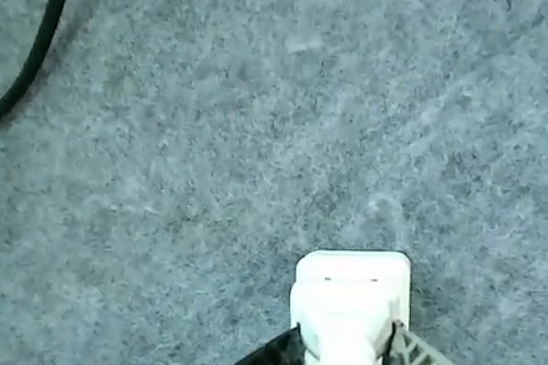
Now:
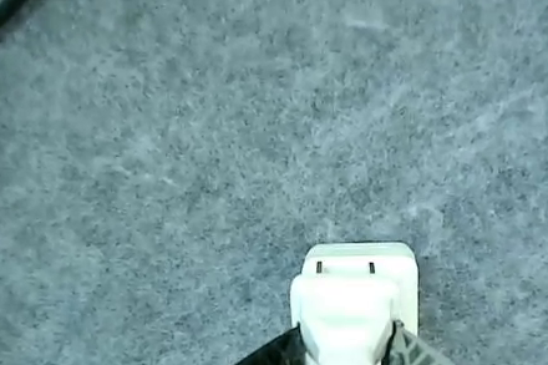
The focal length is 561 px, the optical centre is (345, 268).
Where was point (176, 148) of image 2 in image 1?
[158, 185]
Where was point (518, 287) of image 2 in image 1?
[494, 271]
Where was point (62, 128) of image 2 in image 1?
[63, 183]
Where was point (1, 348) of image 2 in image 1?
out of view
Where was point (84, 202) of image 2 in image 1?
[82, 246]
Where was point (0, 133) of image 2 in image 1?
[13, 196]
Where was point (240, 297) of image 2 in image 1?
[227, 319]
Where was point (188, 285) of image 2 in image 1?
[178, 313]
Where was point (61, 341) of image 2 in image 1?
out of view
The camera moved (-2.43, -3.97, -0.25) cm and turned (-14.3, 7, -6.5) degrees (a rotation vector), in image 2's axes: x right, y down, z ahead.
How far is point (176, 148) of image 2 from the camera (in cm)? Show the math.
Match in image 1: (158, 185)
Lens distortion: small
With the camera's turn undone = (158, 185) rotated by (14.3, -7, 6.5) degrees = (80, -4)
Parallax in y = -4 − 148 = -152 px
Pixels from centre = -4 − 268 = -272 px
Depth = (focal length × move down − pixels from centre × move ahead) ÷ parallax = (561 × (-3.97) − (-272) × (-0.25)) ÷ (-152) = (-2227.17 − 68) ÷ (-152) = -2295.17 ÷ (-152) = 15.1 cm
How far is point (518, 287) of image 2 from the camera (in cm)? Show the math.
Match in image 1: (494, 271)
Lens distortion: small
With the camera's turn undone = (494, 271) rotated by (14.3, -7, 6.5) degrees = (432, 143)
Parallax in y = 143 − 287 = -144 px
Pixels from centre = 143 − 268 = -125 px
Depth = (focal length × move down − pixels from centre × move ahead) ÷ parallax = (561 × (-3.97) − (-125) × (-0.25)) ÷ (-144) = (-2227.17 − 31.25) ÷ (-144) = -2258.42 ÷ (-144) = 15.7 cm
